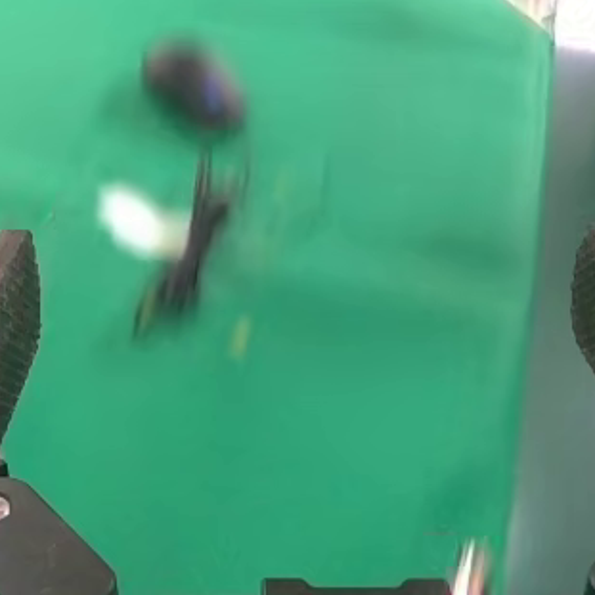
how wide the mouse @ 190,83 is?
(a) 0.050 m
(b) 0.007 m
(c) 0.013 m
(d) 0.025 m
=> (a)
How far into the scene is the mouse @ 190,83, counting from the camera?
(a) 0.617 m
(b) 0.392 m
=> (a)
